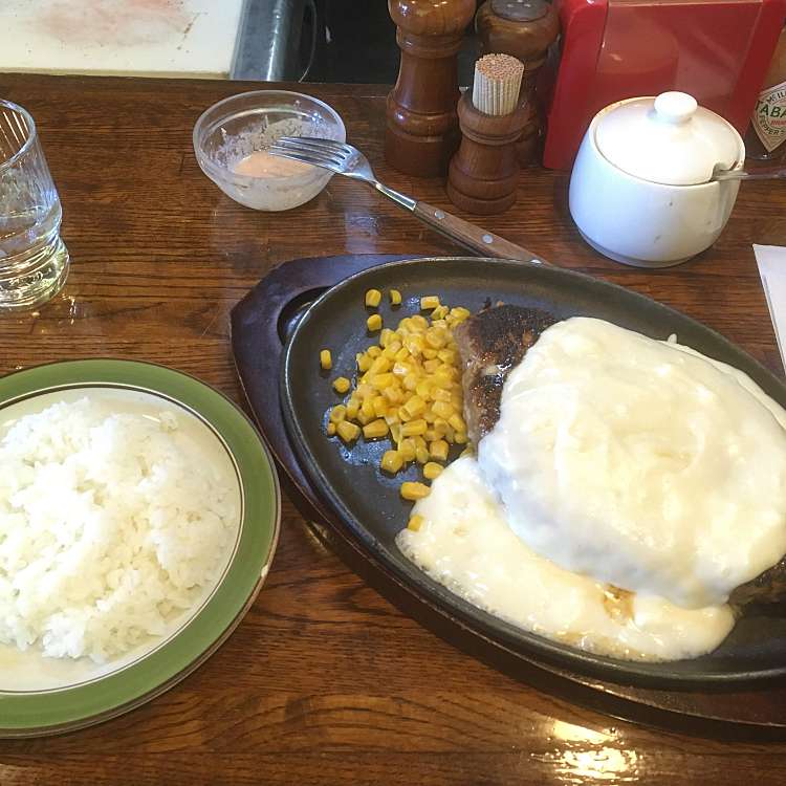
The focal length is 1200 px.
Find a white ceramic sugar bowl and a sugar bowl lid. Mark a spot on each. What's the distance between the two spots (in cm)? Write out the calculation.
White ceramic sugar bowl: at (654, 180), depth ~ 64.9 cm
Sugar bowl lid: at (667, 139), depth ~ 65.1 cm
Difference in the image plane ~ 2.4 cm
Depth difference = 65.1 - 64.9 = 0.2 cm
Distance = sqrt(difference in the image plane**2 + depth difference**2) = sqrt(2.4**2 + 0.2**2) = 2.4 cm
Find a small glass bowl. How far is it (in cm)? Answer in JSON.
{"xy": [257, 134], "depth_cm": 75.2}
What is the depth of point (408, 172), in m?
0.747
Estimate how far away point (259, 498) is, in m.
0.549
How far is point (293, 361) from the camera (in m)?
0.612
